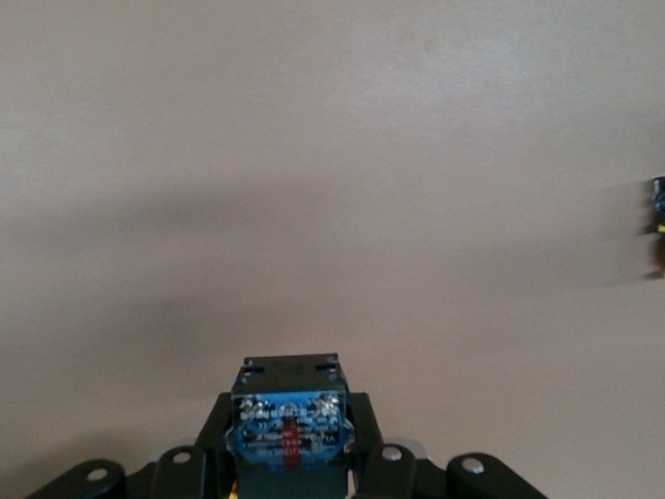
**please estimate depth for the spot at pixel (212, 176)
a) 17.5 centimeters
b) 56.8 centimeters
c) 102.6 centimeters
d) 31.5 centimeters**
d)

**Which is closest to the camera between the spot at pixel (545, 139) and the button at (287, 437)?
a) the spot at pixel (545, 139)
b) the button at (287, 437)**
b)

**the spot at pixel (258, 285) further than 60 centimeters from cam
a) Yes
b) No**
b)

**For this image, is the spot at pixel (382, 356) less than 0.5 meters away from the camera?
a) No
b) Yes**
b)

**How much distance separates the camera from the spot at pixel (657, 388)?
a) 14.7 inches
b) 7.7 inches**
a)

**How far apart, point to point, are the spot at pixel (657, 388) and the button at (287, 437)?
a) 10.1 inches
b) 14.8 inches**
b)

